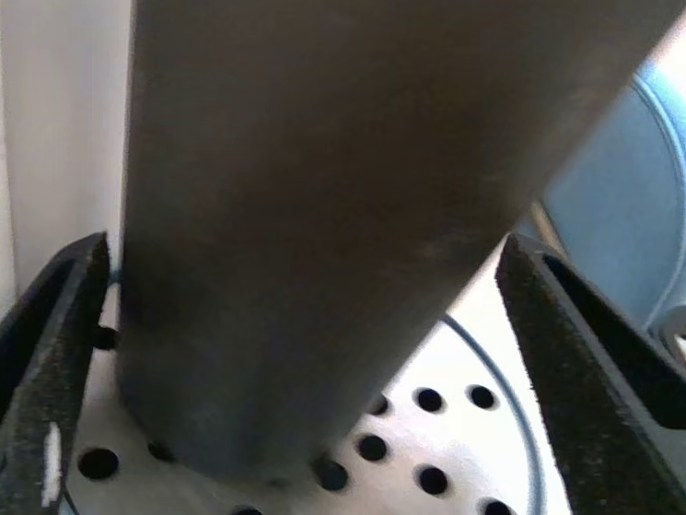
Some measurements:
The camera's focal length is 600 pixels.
<question>Give me the range from the camera to the spot at pixel (120, 428).
(A) 5.6 inches
(B) 2.6 inches</question>
<answer>A</answer>
<question>Check: the spot at pixel (0, 147) nearer than 6 inches to camera?
(A) Yes
(B) No</question>
<answer>A</answer>
<question>At what distance from the camera does the spot at pixel (514, 258) appear?
(A) 9.7 inches
(B) 4.9 inches
(C) 3.5 inches
(D) 6.9 inches</question>
<answer>B</answer>
<question>How much distance separates the camera from the spot at pixel (387, 482)?
(A) 6.1 inches
(B) 2.4 inches
(C) 3.9 inches</question>
<answer>A</answer>
